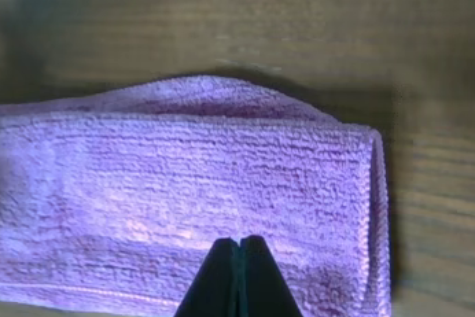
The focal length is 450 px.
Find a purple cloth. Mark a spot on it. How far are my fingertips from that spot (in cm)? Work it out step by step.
Where the fingertips would meet: pixel (232, 271), depth ≈ 9.5 cm
Purple cloth: pixel (95, 185), depth ≈ 21.2 cm
Forward = object depth - fingertip depth = 21.2 - 9.5 = 11.7 cm
Right of the fingertips ≈ -6.5 cm
Down from the fingertips ≈ 0.2 cm
Straight-line distance = sqrt(forward^2 + right^2 + down^2) = sqrt(11.7^2 + (-6.5)^2 + 0.2^2) = 13.4 cm
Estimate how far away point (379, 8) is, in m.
0.20
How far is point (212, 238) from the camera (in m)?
0.20
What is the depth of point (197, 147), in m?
0.19
